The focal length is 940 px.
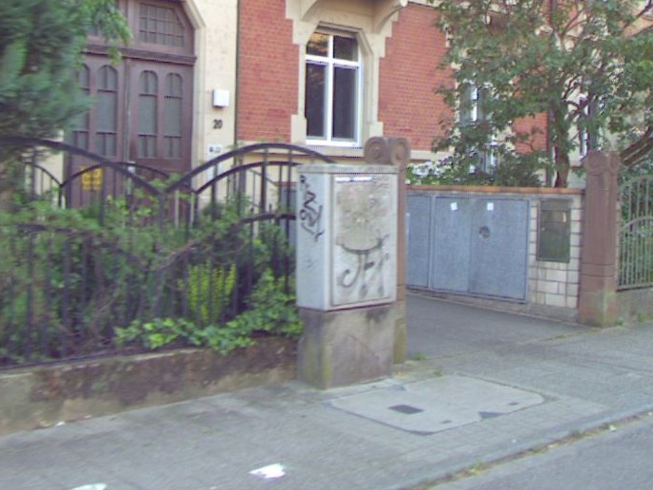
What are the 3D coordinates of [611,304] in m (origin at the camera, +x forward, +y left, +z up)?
(10.02, -2.88, -0.57)

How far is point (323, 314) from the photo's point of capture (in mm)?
6620

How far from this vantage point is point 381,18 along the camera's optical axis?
16.4 m

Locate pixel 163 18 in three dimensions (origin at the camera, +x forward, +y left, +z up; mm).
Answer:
(13318, 2350, 3149)

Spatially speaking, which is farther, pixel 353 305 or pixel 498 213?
pixel 498 213

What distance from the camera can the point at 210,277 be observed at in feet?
22.0

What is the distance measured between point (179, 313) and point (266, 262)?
740mm

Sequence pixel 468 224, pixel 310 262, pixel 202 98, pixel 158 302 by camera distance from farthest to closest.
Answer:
pixel 202 98 > pixel 468 224 > pixel 158 302 > pixel 310 262

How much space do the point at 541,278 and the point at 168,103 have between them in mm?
5990

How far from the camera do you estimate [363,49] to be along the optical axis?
653 inches

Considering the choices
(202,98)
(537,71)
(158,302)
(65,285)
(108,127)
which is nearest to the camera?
(65,285)

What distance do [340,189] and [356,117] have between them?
10233 millimetres

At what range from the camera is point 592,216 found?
33.0ft

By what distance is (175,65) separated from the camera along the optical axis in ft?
44.1

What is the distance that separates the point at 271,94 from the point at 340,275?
28.4 feet

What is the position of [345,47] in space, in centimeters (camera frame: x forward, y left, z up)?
(1689, -32, 341)

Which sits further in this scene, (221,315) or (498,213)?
(498,213)

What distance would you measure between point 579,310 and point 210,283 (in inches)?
204

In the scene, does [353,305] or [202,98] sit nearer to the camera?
[353,305]

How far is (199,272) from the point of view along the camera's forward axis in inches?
265

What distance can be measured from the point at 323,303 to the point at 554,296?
4602 mm

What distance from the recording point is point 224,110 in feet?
45.5

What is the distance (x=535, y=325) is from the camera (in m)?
9.60
